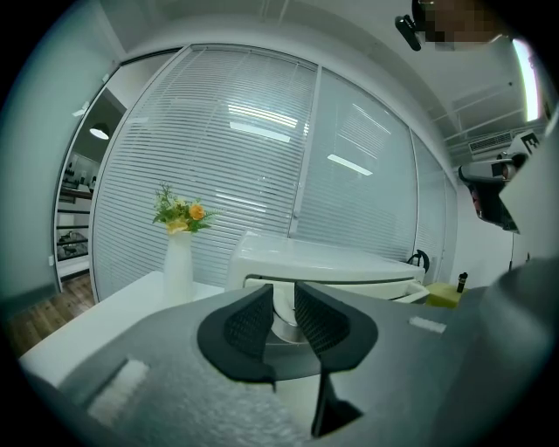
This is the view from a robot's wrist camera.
The z-distance from the camera to the vase at column 179, row 254 is 30.5 centimeters.
The additional distance from the camera to the point at column 358, row 206, beyond the point at column 271, row 269, is 53.1 centimeters.
From the viewpoint, the point at column 220, row 210 is farther than the point at column 241, row 308 by approximately 45.1 centimeters.
Measured point to point, the point at column 220, row 210 and the vase at column 179, row 254 are 25.4 centimeters apart.
In camera coordinates, the point at column 312, row 150 has a depth of 60.0 centimeters.
The range from the camera to the point at column 324, row 223 is 60.9 centimeters.
